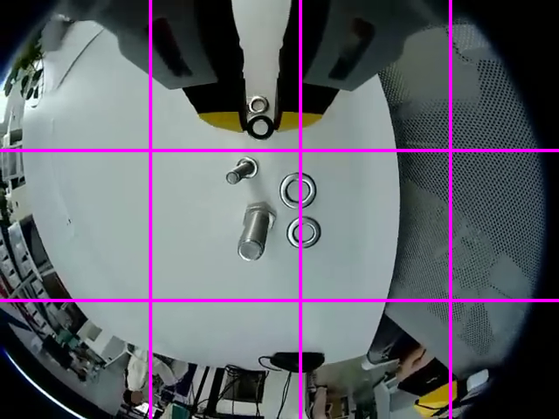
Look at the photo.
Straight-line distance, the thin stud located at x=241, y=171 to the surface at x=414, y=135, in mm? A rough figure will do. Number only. 201
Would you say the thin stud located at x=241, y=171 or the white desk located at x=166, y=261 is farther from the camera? white desk
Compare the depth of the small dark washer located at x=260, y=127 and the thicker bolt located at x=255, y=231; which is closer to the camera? thicker bolt
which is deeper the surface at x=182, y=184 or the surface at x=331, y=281 surface at x=331, y=281
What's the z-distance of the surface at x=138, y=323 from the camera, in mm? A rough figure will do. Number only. 325
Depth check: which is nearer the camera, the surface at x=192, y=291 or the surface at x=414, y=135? surface at x=414, y=135
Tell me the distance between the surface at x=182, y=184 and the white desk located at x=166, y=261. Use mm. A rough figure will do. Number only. 120
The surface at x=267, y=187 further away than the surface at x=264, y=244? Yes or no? Yes
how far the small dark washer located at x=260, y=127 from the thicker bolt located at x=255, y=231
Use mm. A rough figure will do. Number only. 96
